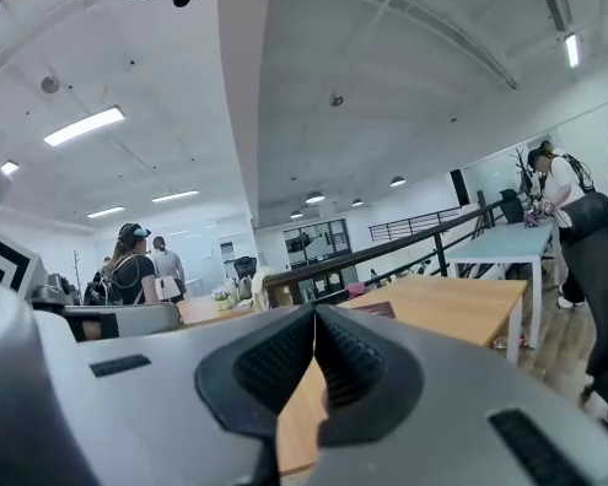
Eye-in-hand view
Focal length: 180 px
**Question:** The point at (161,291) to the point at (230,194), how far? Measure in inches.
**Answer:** 185.3 in.

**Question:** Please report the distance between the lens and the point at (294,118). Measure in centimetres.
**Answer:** 317.7 cm.

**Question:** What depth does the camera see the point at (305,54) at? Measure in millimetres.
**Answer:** 1770 mm.

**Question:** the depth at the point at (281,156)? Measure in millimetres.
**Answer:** 4591 mm.

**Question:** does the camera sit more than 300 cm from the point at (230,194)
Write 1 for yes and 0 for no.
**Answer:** 1

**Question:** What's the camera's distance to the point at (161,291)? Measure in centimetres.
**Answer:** 133.3 cm.

